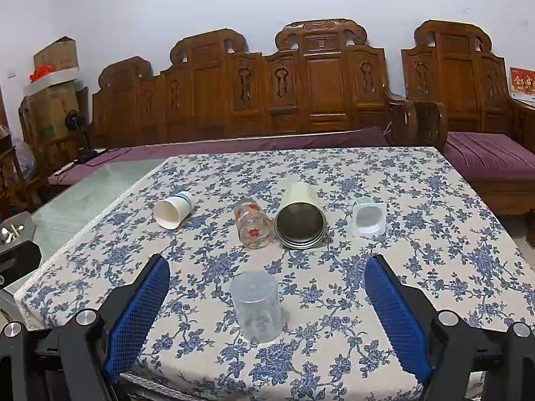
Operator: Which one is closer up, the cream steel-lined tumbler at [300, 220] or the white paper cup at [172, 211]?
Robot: Going with the cream steel-lined tumbler.
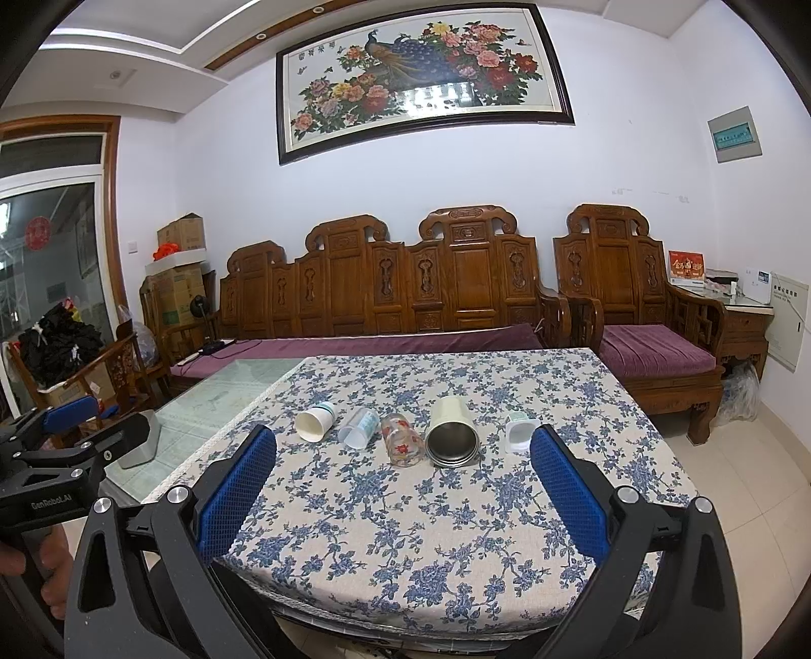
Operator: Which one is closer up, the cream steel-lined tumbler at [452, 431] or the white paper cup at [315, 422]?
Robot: Going with the cream steel-lined tumbler.
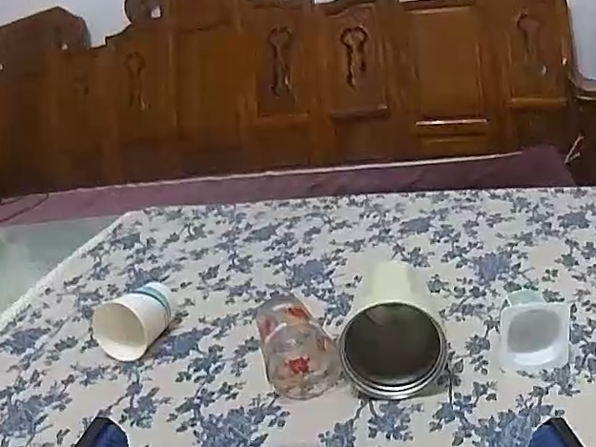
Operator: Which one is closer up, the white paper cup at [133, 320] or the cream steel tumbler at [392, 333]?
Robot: Going with the cream steel tumbler.
